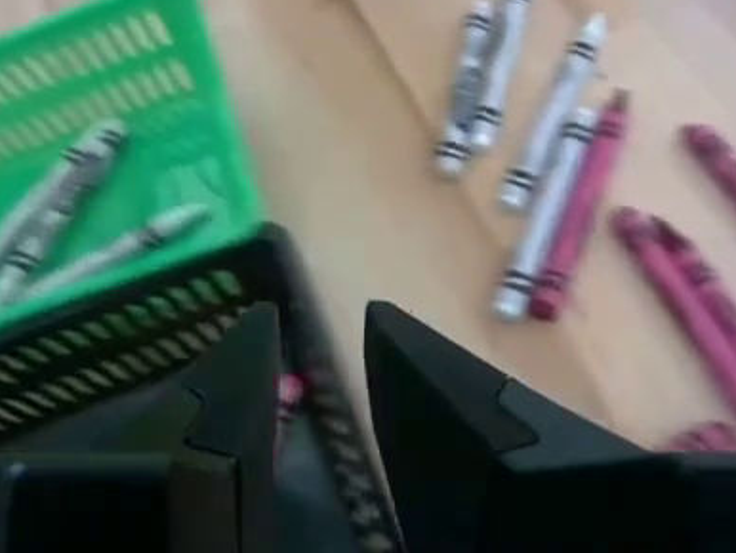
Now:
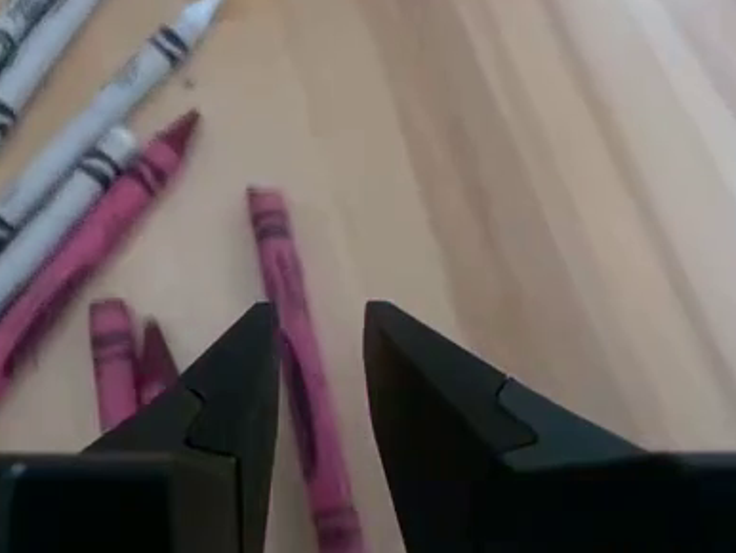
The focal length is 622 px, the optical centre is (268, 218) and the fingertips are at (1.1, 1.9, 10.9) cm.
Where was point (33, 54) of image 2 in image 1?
[499, 76]
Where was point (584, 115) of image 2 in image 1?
out of view
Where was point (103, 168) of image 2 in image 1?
[582, 133]
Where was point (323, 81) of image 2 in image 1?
[699, 53]
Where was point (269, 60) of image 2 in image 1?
[653, 48]
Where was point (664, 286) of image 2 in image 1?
out of view
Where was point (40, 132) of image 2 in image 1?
[522, 120]
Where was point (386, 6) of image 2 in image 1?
out of view
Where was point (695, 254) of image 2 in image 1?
out of view
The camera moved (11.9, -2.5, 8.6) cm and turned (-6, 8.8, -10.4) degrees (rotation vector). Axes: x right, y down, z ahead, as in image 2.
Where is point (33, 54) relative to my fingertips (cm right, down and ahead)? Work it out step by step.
Match in image 1: (499, 76)
Lens distortion: small
With the camera's turn undone = (499, 76) rotated by (6, -8.8, 10.4) degrees = (427, 49)
Parallax in x = 427 - 33 = 394 px
Pixels from centre = 427 - 268 = 159 px
Depth = (focal length · move right - pixels from centre · move ahead) / parallax = (622 · 11.9 - 159 · 8.6) / 394 = (7401.8 - 1367.4) / 394 = 6034.4 / 394 = 15.3 cm
Right of the camera = (x - centre x) · depth / focal length = (33 - 268) · 15.3 / 622 = -5.8 cm
Down from the camera = (y - centre y) · depth / focal length = (54 - 218) · 15.3 / 622 = -4.0 cm
From the fingertips = (right, down, depth) - fingertips = (-5.8, -4.0, 15.3) - (1.1, 1.9, 10.9) = (-6.9, -5.9, 4.4) cm
Would closing now pinch that exact spot? no
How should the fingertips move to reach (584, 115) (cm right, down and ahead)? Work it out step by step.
Match in image 1: out of view, so can't triangulate
Depth ≈ 15.2 cm
Right of the camera = (x - centre x) · depth / focal length = (584 - 268) · 15.2 / 622 = 7.7 cm
Down from the camera = (y - centre y) · depth / focal length = (115 - 218) · 15.2 / 622 = -2.5 cm
From the fingertips = (right, down, depth) - fingertips = (7.7, -2.5, 15.2) - (1.1, 1.9, 10.9) = (6.6, -4.4, 4.3) cm
Would closing now pinch that exact spot? no
